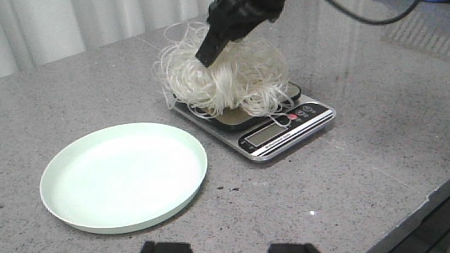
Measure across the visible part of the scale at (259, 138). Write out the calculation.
Physical size: about 16.3 cm
Opposite edges: (210, 133), (335, 113)
Size in the image = sqrt((335 - 210)^2 + (133 - 113)^2) = 127 px
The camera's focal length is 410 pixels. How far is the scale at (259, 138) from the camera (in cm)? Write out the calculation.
Distance = focal length * physical size / size in the image = 410 * 16.3 / 127 = 52.6 cm
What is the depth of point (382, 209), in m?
0.425
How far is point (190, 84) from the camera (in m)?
0.497
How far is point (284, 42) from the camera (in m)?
0.773
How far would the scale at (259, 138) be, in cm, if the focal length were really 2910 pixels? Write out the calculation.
Distance = focal length * physical size / size in the image = 2910 * 16.3 / 127 = 373.5 cm
